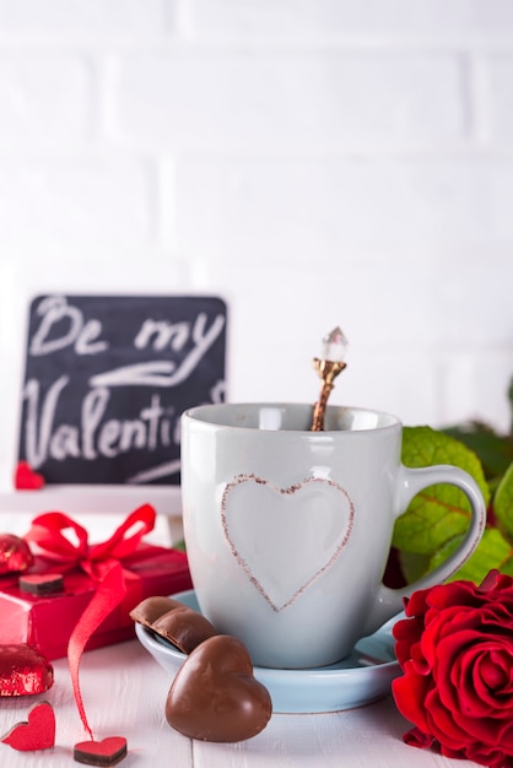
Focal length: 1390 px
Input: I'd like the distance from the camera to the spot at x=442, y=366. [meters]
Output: Approx. 1.165 m.
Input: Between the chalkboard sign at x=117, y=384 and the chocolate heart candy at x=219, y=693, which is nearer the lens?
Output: The chocolate heart candy.
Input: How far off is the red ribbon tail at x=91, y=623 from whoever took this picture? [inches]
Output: Approx. 23.0 in.
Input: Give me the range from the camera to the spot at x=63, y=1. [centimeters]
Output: Approx. 112.1 cm.
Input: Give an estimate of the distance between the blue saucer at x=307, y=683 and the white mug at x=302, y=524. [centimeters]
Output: Approx. 6.1 cm.
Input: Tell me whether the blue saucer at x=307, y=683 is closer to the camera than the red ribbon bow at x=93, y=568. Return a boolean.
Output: True
